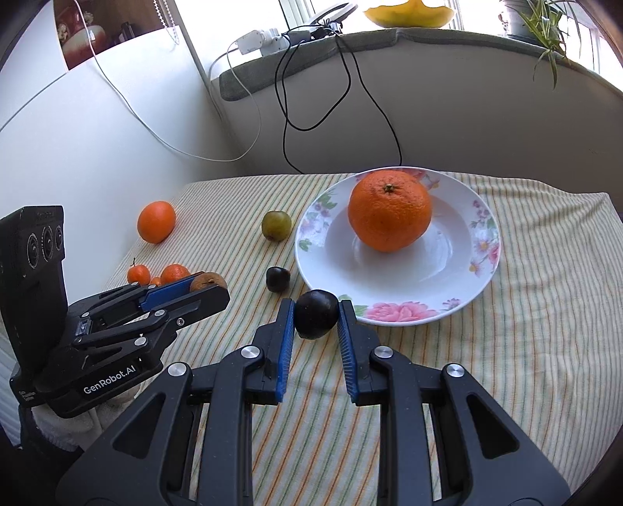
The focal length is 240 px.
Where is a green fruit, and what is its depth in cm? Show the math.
Position in the image: (275, 222)
Edge pixels: (261, 226), (291, 226)
Span in pixels = 291 - 261 = 30 px
Actual span ≈ 3.2 cm
Depth = focal length · actual span / span in pixels = 240 · 3.2 / 30 = 25.6 cm
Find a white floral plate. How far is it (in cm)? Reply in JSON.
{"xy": [418, 283], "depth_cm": 17.6}
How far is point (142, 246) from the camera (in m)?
0.362
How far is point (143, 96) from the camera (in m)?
0.330
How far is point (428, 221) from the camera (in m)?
0.175
